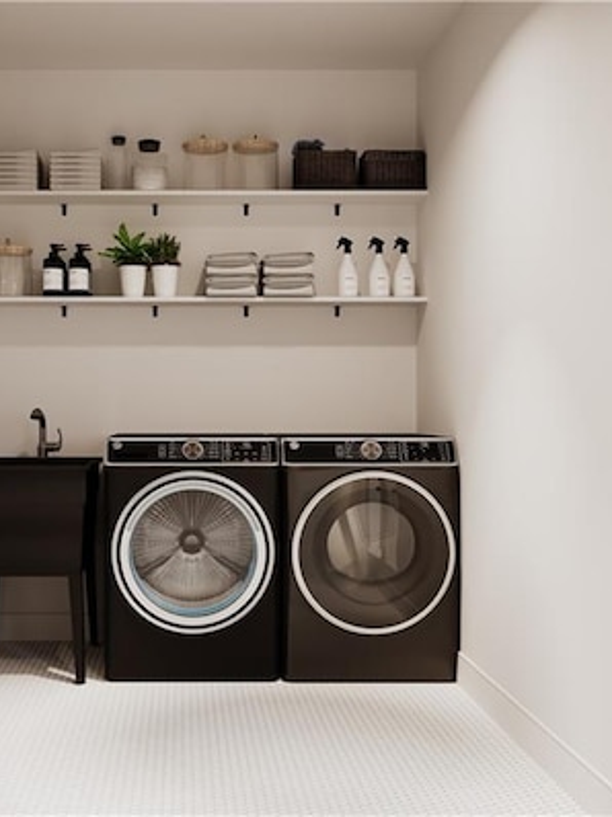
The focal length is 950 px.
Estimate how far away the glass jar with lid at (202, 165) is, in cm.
429.3
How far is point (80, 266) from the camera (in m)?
4.18
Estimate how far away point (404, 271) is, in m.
4.20
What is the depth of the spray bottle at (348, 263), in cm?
421.5
